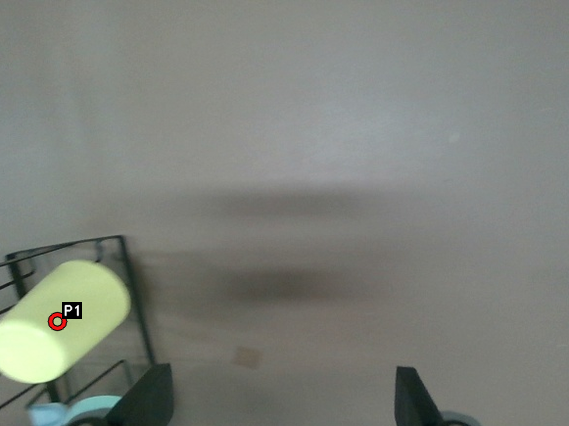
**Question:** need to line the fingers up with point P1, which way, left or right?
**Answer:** Confirmed: left.

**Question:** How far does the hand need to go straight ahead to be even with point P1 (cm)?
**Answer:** 10.6 cm ahead.

